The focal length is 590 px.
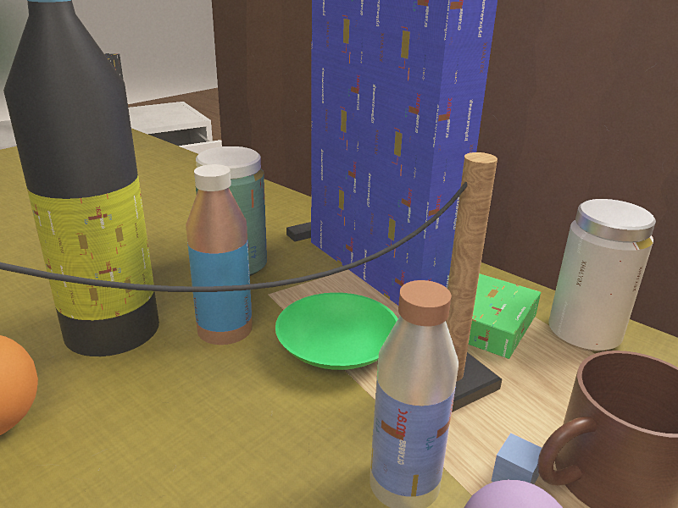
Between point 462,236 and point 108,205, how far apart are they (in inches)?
11.12

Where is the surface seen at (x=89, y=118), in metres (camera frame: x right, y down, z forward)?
(-0.187, -0.101, 0.445)

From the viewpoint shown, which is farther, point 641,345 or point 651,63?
point 651,63

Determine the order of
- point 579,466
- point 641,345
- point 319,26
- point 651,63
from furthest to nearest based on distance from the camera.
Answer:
1. point 651,63
2. point 319,26
3. point 641,345
4. point 579,466

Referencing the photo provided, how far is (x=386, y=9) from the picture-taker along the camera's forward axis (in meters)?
0.524

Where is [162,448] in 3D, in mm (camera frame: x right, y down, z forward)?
(-132, 146, 445)

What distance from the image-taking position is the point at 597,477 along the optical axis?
39.4cm

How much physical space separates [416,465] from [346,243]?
33.5 cm

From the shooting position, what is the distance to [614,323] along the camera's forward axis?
0.541 meters

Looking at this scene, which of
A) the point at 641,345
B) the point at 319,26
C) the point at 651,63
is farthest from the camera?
the point at 651,63

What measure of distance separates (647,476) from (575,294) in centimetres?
19.7

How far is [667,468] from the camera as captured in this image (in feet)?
1.218

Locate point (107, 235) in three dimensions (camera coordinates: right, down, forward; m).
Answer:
(-0.191, -0.015, 0.490)

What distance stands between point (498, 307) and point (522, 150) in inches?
16.14

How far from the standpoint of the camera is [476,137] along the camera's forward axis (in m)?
0.543

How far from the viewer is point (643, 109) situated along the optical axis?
76.9 cm

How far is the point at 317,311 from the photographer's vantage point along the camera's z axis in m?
0.590

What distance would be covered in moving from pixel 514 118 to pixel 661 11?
23.2 centimetres

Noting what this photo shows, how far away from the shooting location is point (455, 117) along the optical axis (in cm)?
51.6

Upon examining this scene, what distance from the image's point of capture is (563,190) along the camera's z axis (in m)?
0.880

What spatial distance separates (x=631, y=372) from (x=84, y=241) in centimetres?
43.8

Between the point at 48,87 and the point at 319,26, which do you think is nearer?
the point at 48,87

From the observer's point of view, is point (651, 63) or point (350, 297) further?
point (651, 63)
